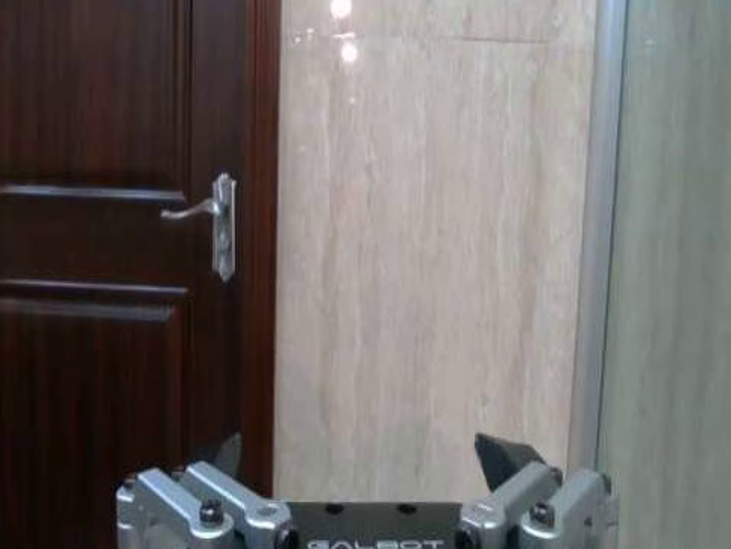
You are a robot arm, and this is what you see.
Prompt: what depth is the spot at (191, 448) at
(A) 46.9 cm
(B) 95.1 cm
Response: (B) 95.1 cm

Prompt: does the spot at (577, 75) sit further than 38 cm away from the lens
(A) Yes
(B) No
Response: (A) Yes

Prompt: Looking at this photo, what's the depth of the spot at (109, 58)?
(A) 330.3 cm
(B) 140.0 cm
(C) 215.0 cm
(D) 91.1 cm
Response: (D) 91.1 cm

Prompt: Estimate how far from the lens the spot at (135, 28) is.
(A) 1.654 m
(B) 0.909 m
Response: (B) 0.909 m

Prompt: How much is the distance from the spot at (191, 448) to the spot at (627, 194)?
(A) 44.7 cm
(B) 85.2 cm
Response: (B) 85.2 cm

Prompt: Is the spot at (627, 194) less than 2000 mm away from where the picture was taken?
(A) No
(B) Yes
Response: (B) Yes

